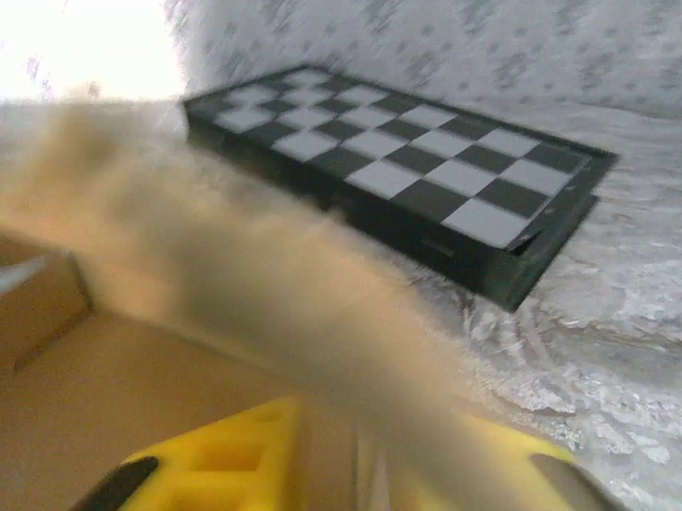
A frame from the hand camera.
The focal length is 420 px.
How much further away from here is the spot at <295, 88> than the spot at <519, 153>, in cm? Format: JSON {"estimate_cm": 10.8}
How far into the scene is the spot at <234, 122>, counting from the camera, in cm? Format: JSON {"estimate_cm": 37.0}
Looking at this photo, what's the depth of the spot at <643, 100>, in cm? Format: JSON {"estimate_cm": 57.2}
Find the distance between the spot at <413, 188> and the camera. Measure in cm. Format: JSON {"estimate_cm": 28.8}
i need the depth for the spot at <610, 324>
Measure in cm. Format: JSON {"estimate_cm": 25.0}
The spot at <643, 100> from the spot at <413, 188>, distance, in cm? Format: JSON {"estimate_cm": 49.5}
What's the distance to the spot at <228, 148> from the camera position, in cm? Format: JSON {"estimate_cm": 38.0}
